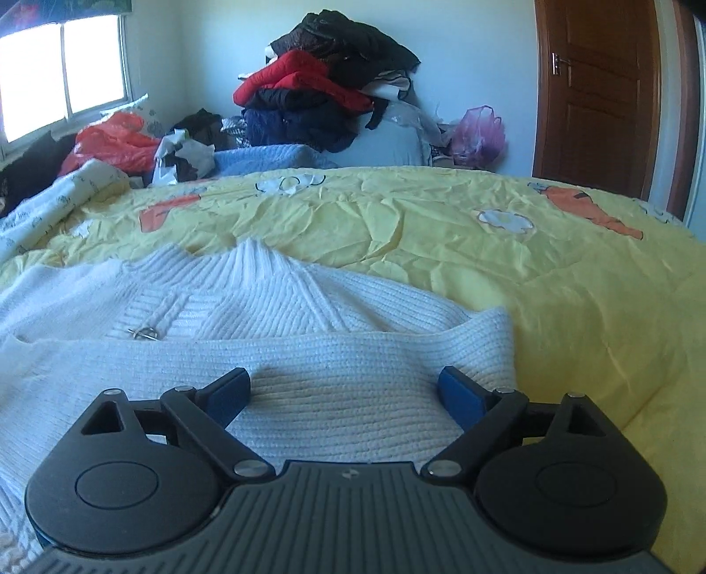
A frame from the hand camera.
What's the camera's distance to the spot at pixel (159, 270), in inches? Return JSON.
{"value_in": 10.1}

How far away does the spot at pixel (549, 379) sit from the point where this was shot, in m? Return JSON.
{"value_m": 0.142}

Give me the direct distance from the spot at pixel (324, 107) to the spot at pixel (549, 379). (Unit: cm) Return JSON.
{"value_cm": 145.0}

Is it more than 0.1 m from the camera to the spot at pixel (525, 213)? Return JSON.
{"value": true}

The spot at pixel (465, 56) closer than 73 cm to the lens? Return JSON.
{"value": false}

